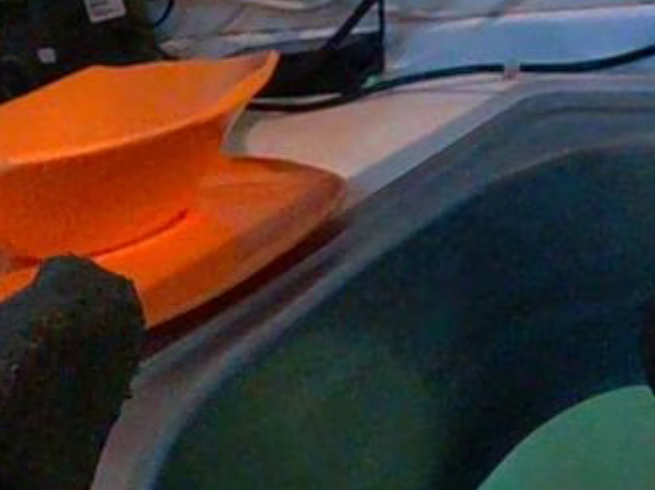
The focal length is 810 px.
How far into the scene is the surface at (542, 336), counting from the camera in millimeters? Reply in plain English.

Looking through the camera, the surface at (542, 336) is about 408 millimeters away.

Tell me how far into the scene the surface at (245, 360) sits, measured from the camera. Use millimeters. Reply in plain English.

In camera coordinates, the surface at (245, 360) has a depth of 282 millimeters.

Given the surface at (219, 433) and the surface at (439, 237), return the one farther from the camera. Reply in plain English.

Between the surface at (219, 433) and the surface at (439, 237), the one lying at greater depth is the surface at (439, 237).

